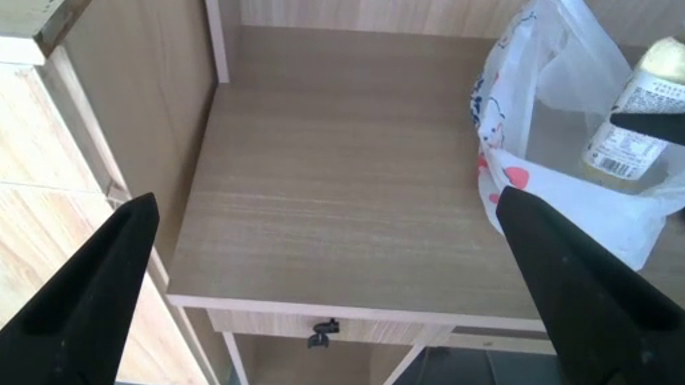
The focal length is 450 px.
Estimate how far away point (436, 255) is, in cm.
46.9
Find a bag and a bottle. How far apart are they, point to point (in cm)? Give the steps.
Bag: pixel (549, 83), depth ~ 57.9 cm
Bottle: pixel (668, 87), depth ~ 38.7 cm
Difference in the image plane ~ 6.7 cm
Depth difference = 57.9 - 38.7 = 19.2 cm
Distance = sqrt(difference in the image plane**2 + depth difference**2) = sqrt(6.7**2 + 19.2**2) = 20.3 cm
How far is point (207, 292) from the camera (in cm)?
44.0
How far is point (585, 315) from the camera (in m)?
0.092
